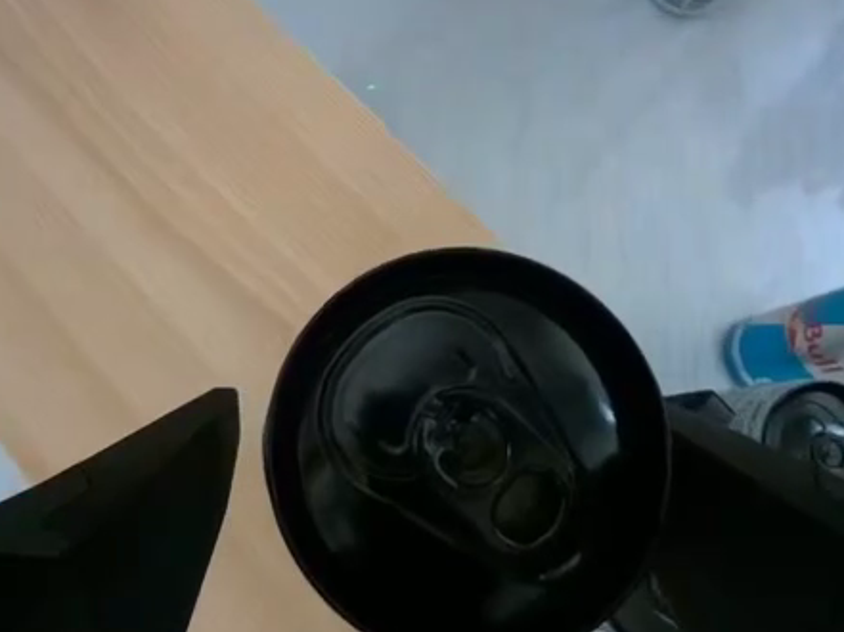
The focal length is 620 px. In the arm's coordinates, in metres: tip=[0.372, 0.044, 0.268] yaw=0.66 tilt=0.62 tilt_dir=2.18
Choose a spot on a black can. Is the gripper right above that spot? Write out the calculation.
Black can: at (466, 447)
Spot straight below the gripper: (416, 414)
Offset right in the image ≈ 0.004 m
Offset up in the image ≈ -0.007 m
Image right, in the arm's axes = (cos(yaw), sin(yaw)) = (cos(0.66), sin(0.66)) = (0.790, 0.613)
Image up, in the arm's axes = (-sin(yaw), cos(yaw)) = (-0.613, 0.790)
Move = offset right · image right + offset up · image up = 0.004 · (0.790, 0.613) + (-0.007) · (-0.613, 0.790) = (0.007, -0.003) m
Target = tip + move = (0.372, 0.044) + (0.007, -0.003) = (0.379, 0.041) m
Distance to move = √(0.007² + (-0.003)²) = 0.008 m
Lined up (within 0.02 m)? 0.008 < 0.02, so yes
